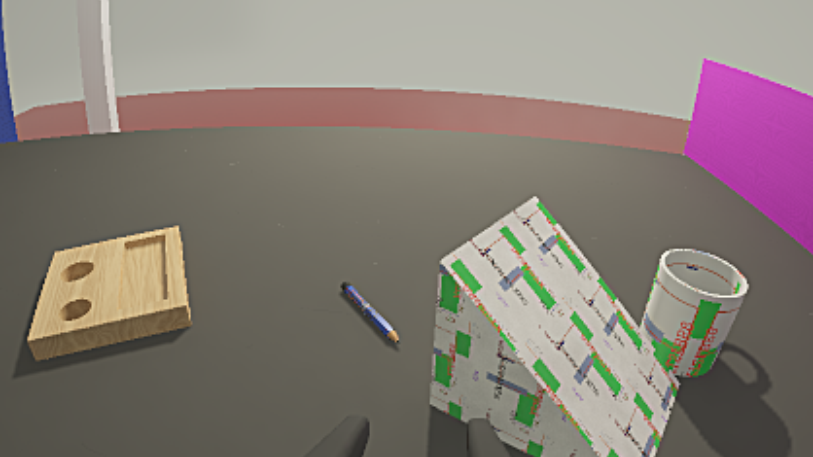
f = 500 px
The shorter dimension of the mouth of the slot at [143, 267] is 4.8 centimeters.
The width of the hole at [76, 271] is 3.9 centimeters.
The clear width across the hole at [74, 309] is 3.4 centimeters.
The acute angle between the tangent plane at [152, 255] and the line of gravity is 90 degrees.
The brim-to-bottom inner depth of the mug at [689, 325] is 7.6 centimeters.
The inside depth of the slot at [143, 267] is 0.8 centimeters.
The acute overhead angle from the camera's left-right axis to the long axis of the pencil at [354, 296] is 58 degrees.
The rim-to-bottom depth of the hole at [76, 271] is 1.6 centimeters.
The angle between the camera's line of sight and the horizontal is 26 degrees.
